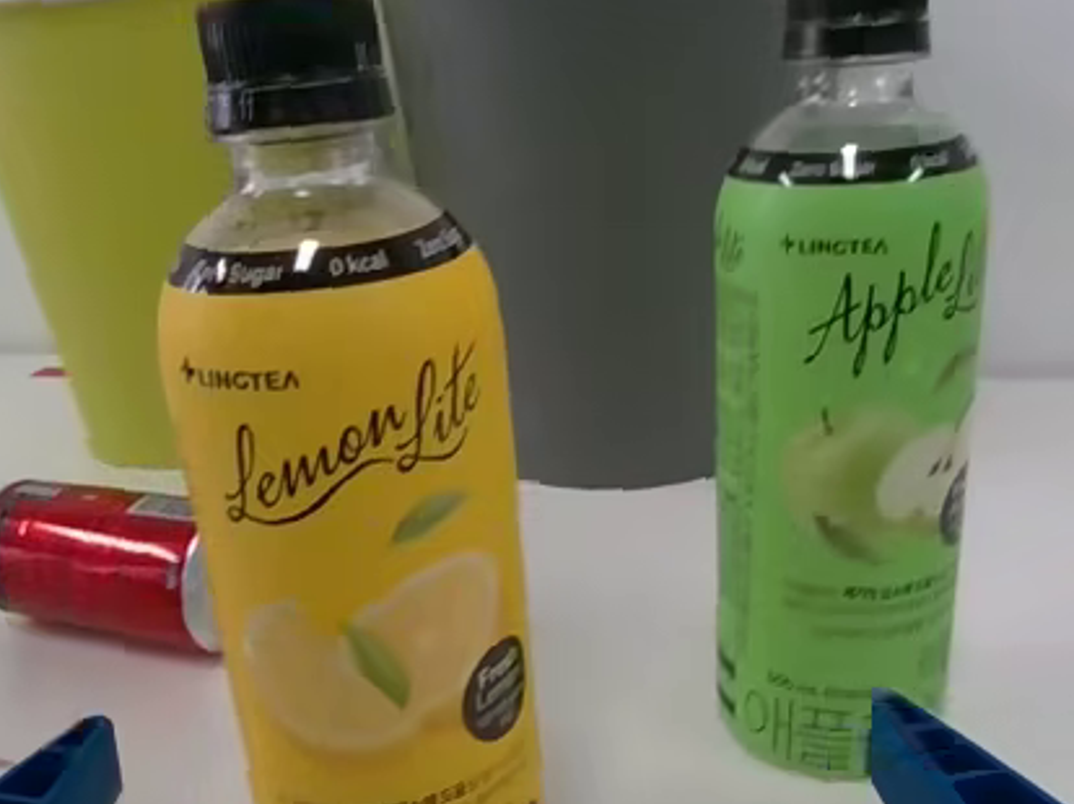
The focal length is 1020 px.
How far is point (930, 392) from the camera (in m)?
0.232
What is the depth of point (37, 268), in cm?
50.1
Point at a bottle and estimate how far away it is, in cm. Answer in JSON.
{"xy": [335, 382], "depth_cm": 16.1}
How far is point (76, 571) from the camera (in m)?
0.357
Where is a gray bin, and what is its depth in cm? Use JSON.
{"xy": [590, 123], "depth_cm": 38.8}
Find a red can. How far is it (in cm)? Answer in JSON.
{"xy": [81, 556], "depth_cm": 35.7}
